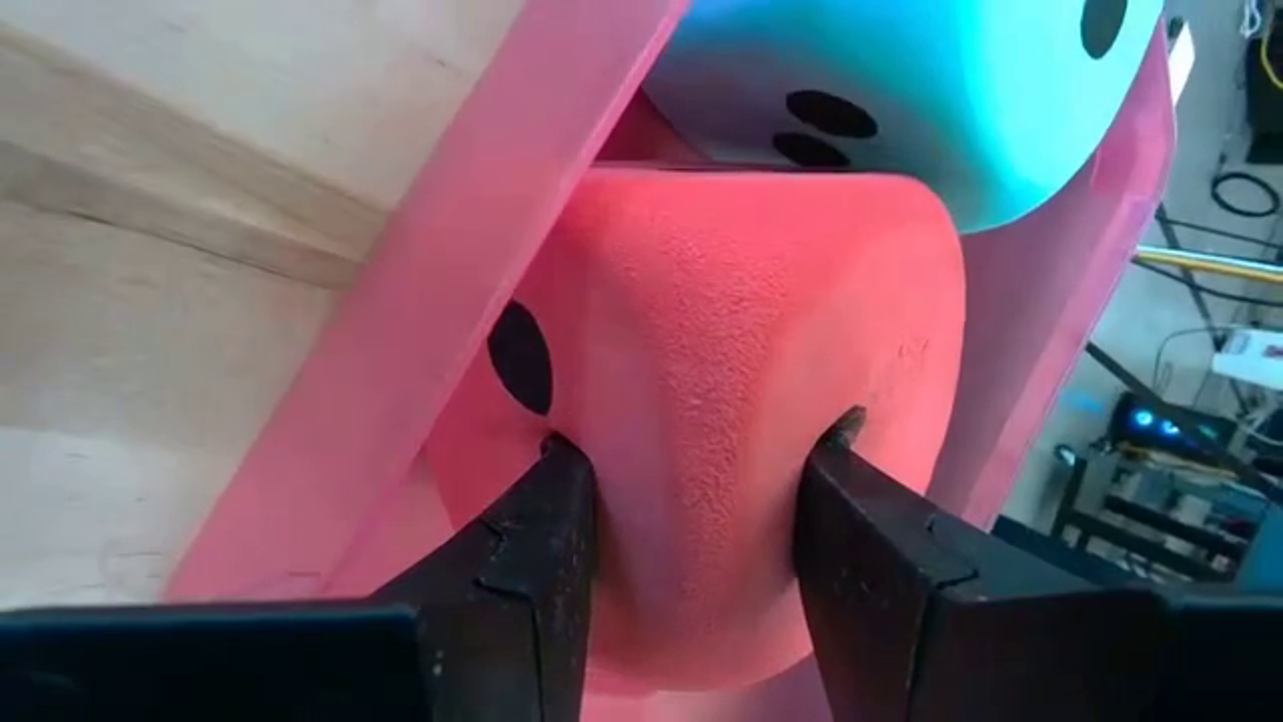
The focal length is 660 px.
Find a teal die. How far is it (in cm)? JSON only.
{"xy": [905, 101], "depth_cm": 10.4}
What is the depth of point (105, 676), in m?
0.03
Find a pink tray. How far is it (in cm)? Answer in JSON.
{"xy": [482, 301], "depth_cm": 8.3}
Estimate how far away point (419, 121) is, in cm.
12.8
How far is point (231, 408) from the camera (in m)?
0.12
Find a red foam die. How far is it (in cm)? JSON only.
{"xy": [742, 402], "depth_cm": 7.9}
